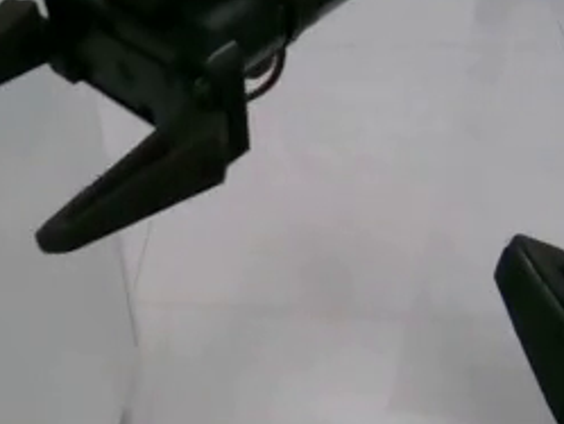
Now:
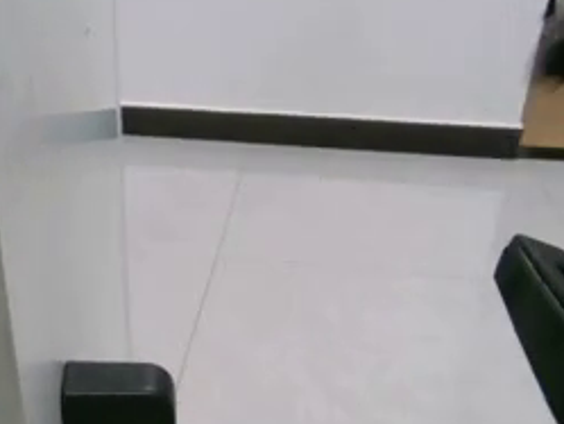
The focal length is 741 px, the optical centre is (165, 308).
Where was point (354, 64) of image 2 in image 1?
out of view
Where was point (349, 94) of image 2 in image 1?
out of view
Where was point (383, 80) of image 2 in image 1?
out of view
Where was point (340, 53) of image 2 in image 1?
out of view
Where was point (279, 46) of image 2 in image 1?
out of view
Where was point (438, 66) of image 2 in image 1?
out of view
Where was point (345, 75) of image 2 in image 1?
out of view
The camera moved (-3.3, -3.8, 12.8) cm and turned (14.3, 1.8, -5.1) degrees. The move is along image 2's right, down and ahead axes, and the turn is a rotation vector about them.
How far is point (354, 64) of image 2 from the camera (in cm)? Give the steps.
Same point in image 1: out of view, so can't triangulate
Depth: about 161.9 cm
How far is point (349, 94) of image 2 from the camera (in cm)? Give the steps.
Same point in image 1: out of view, so can't triangulate
Depth: about 164.7 cm
